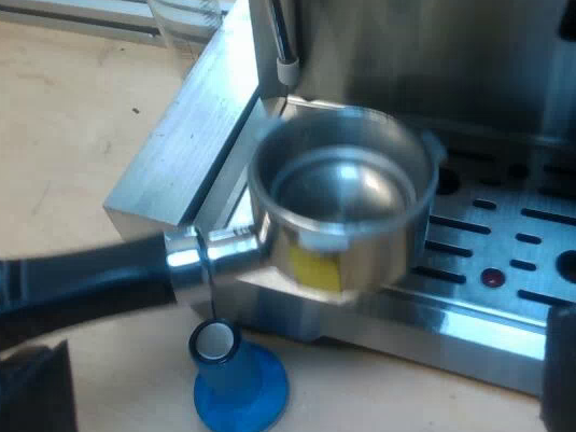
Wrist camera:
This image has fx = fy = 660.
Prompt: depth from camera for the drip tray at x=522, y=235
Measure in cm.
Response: 33.0

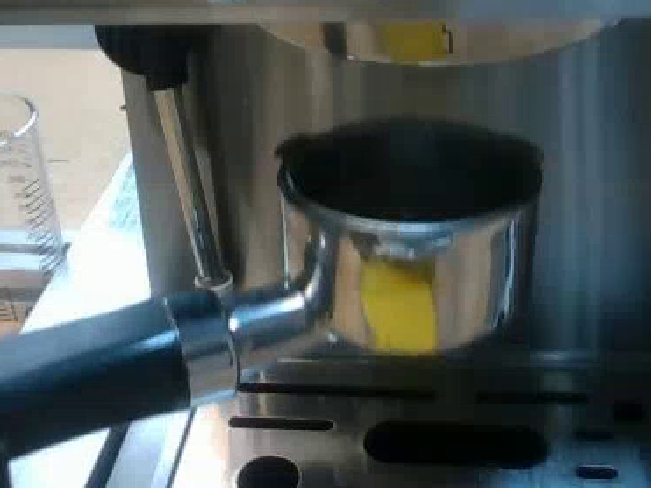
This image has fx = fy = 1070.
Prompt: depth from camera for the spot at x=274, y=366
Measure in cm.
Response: 36.7

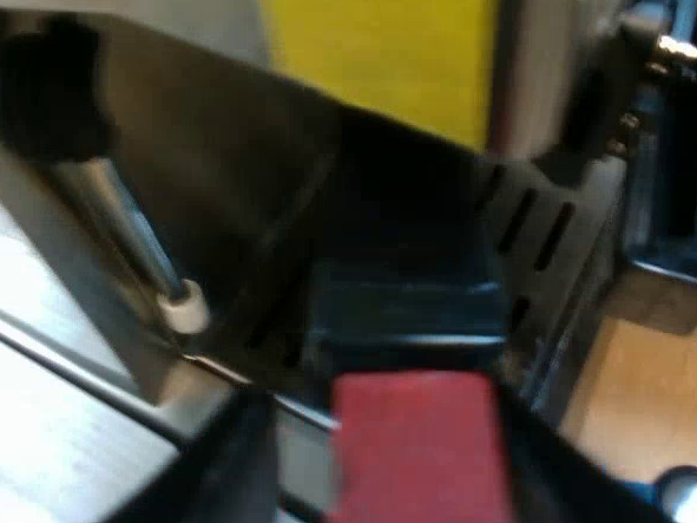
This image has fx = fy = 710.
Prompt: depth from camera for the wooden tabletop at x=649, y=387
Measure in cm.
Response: 30.1

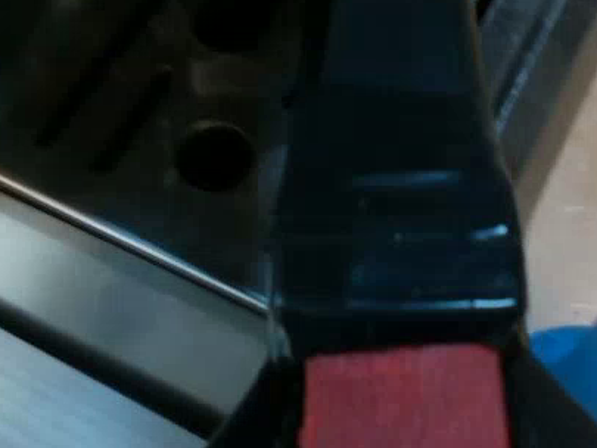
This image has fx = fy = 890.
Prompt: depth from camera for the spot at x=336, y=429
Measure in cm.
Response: 8.6

